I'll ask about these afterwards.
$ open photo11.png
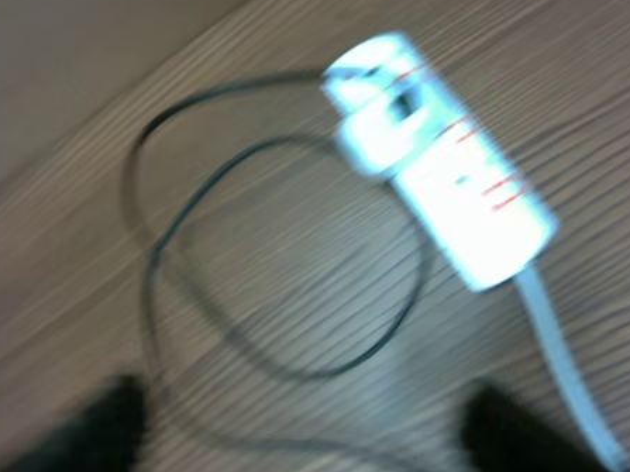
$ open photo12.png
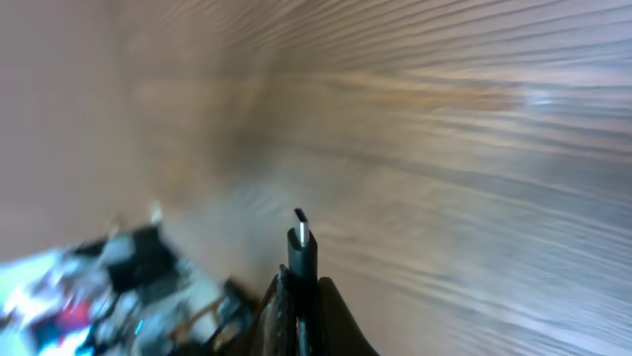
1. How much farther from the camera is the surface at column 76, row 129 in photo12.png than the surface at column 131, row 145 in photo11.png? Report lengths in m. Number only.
0.322
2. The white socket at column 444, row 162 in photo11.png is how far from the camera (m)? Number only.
0.317
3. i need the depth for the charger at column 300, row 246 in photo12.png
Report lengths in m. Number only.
0.088
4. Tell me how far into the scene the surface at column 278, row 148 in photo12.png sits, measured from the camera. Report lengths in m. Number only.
0.394
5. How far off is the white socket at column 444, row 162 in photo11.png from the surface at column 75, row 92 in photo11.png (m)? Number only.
0.338
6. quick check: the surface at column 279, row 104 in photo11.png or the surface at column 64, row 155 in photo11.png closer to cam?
surface at column 279, row 104 in photo11.png
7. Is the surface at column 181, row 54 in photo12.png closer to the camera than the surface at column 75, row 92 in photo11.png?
No.
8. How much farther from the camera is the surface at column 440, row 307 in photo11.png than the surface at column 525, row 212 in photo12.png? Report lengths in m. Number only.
0.117
